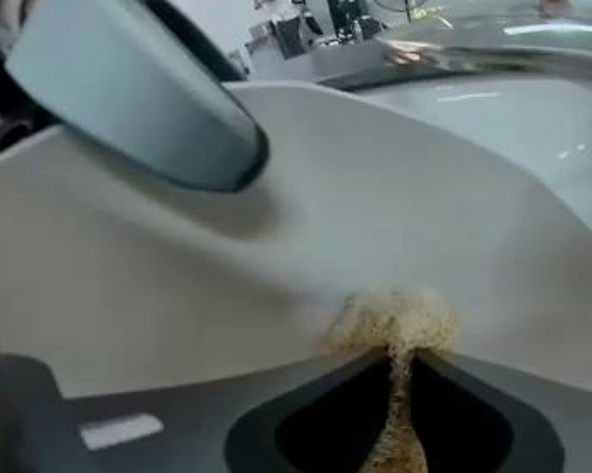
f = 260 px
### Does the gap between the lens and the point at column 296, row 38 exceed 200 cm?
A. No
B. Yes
B

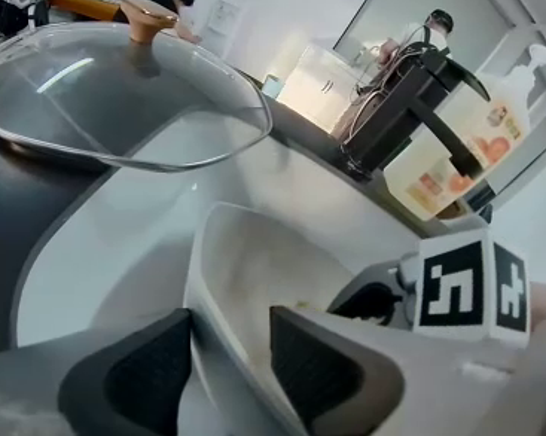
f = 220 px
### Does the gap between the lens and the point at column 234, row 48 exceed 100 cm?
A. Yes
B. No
A

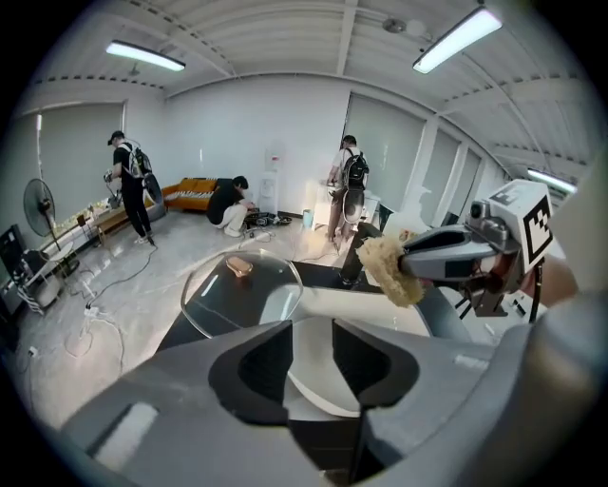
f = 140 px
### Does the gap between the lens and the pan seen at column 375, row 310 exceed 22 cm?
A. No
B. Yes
B

